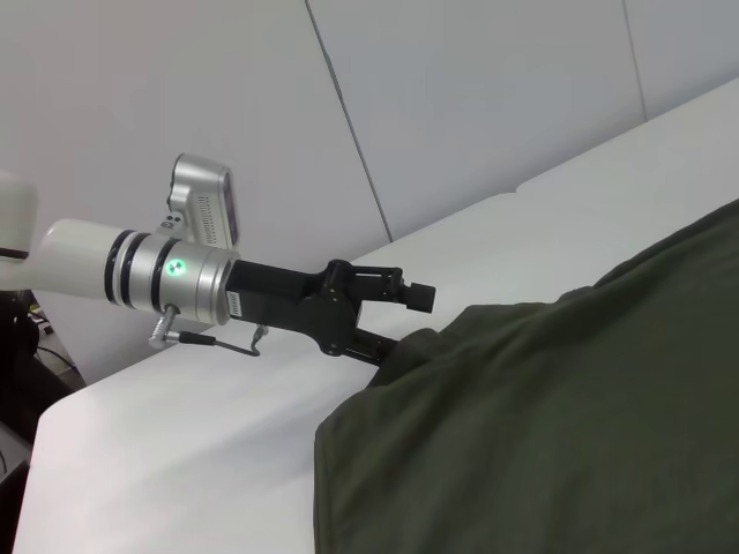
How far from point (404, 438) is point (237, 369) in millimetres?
264

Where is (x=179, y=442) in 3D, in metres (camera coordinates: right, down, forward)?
(-0.166, 0.139, 0.597)

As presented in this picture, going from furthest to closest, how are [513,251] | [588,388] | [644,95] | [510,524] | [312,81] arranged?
[644,95]
[312,81]
[513,251]
[588,388]
[510,524]

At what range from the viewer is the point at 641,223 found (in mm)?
661

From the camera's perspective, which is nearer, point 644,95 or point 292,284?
point 292,284

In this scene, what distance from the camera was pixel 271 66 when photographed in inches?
30.98

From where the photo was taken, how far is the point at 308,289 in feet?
1.679

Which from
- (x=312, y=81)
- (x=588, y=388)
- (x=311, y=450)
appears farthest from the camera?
(x=312, y=81)

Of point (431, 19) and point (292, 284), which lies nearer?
point (292, 284)

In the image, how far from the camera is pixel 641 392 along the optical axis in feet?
1.423

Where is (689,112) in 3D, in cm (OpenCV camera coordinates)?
(40.5, -21.6, 91.2)

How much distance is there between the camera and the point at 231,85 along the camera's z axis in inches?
30.69

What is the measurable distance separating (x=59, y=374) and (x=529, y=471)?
7.033 ft

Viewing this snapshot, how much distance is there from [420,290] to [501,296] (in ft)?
0.419

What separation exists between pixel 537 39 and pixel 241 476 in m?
0.644

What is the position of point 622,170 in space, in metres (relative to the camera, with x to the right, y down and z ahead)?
(0.282, -0.125, 0.805)

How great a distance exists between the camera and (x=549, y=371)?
48.6 cm

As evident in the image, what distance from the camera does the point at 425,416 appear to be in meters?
0.483

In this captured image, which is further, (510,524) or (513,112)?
(513,112)

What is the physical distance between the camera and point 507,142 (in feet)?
2.966

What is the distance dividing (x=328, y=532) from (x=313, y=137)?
20.40 inches

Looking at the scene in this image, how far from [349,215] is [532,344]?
39.8cm

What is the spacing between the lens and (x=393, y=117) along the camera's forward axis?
84.8cm
